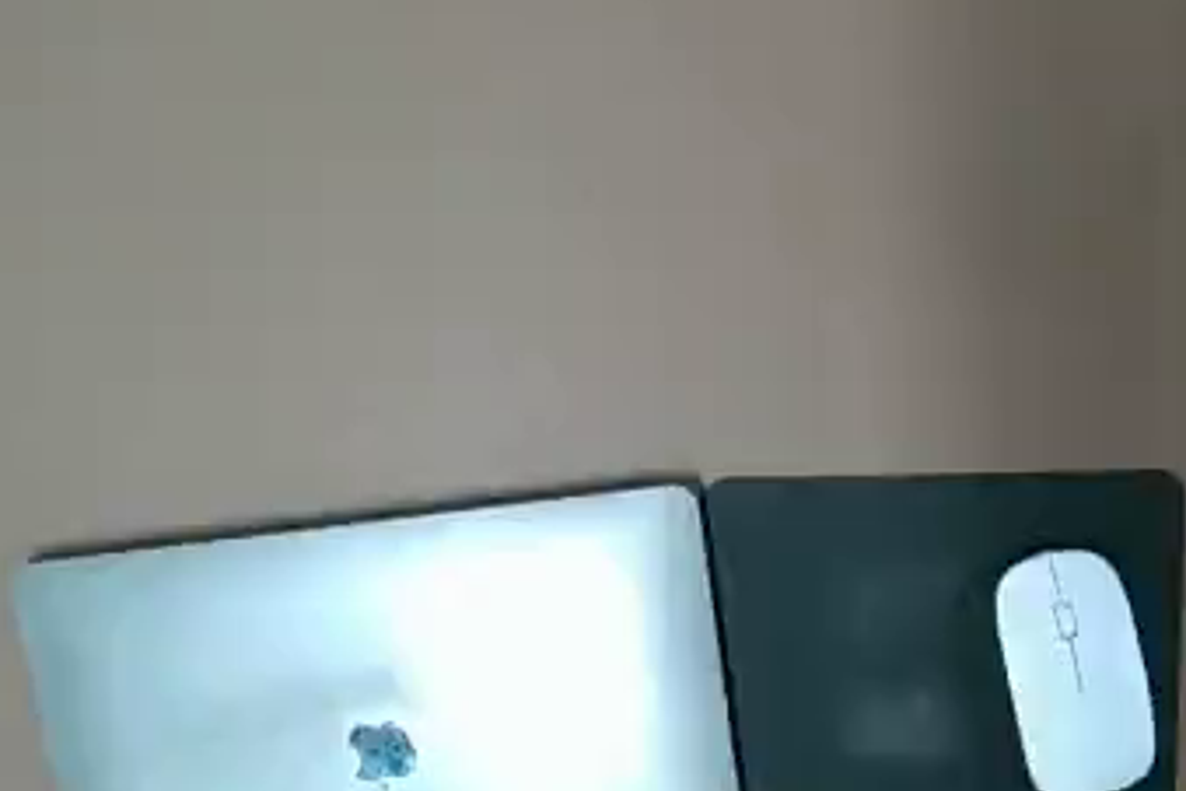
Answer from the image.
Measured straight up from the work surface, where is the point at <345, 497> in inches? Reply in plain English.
It's 0.0 inches up.
